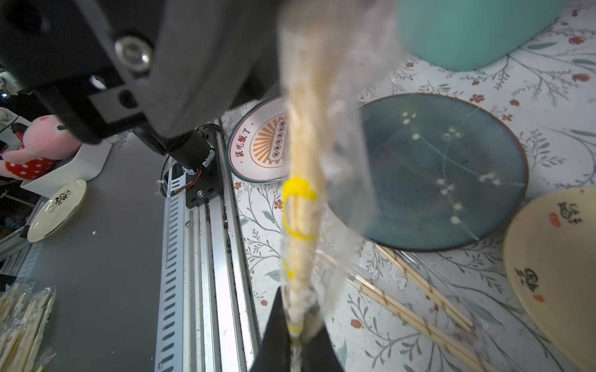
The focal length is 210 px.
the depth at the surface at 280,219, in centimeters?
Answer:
I'd say 29.6 cm.
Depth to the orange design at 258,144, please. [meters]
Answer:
Looks like 0.389 m.
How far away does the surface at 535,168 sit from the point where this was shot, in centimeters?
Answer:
Its depth is about 22.4 cm.
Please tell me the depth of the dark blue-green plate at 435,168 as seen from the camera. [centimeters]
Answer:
It's about 25.2 cm away.
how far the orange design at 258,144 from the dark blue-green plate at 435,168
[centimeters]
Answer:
Around 28.0 cm.
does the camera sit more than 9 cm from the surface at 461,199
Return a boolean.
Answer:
true
